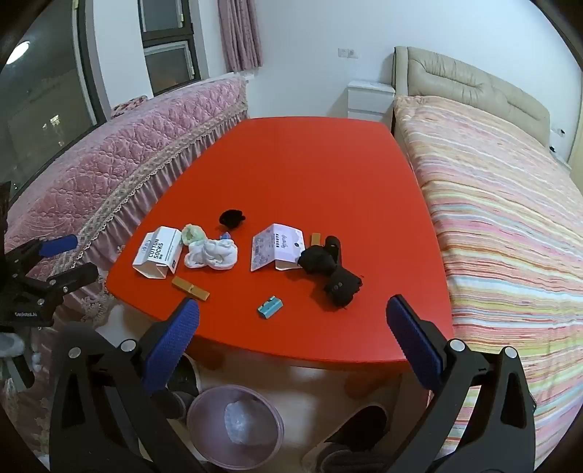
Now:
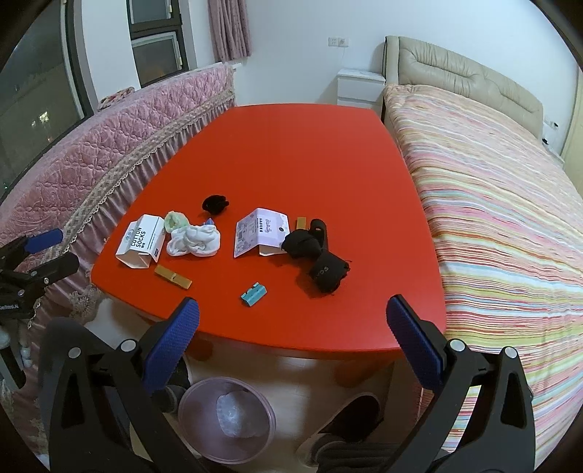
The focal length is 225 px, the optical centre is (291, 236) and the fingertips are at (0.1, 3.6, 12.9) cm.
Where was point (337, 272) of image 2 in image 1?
[351, 287]
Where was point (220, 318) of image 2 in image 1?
[236, 328]
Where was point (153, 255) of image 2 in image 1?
[171, 266]
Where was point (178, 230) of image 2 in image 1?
[196, 243]
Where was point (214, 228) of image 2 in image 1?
[232, 243]
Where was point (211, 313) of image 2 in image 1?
[227, 324]
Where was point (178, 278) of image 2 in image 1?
[196, 290]
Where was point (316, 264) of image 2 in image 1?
[330, 279]
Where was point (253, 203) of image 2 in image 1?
[269, 219]
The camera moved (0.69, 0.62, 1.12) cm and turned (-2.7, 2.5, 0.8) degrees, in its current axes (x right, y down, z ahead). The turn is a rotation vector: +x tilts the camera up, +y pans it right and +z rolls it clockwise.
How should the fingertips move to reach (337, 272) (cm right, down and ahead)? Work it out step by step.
Same point in image 1: (351, 287)
Lens distortion: small
Corrected for the turn = (351, 287) rotated by (2.7, -2.5, -0.8) degrees = (341, 275)
Shift in x = 341 - 337 = 4 px, too small to triangulate
Depth ≈ 21.8 cm
Right of the camera ≈ 4.6 cm
Down from the camera ≈ 3.6 cm
From the fingertips = (right, down, depth) - fingertips = (4.6, 3.6, 21.8) - (0.1, 3.6, 12.9) = (4.5, 0.0, 8.9) cm
Is that point where the fingertips would close? no
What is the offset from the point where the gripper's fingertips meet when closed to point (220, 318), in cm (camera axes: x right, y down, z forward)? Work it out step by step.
Same point in image 1: (236, 328)
Lens distortion: small
Corrected for the turn = (236, 328) rotated by (2.7, -2.5, -0.8) degrees = (228, 318)
Shift in x = 228 - 220 = 8 px, too small to triangulate
Depth ≈ 22.2 cm
Right of the camera ≈ -7.6 cm
Down from the camera ≈ 8.8 cm
From the fingertips = (right, down, depth) - fingertips = (-7.6, 8.8, 22.2) - (0.1, 3.6, 12.9) = (-7.7, 5.2, 9.3) cm
Is that point where the fingertips would close? no
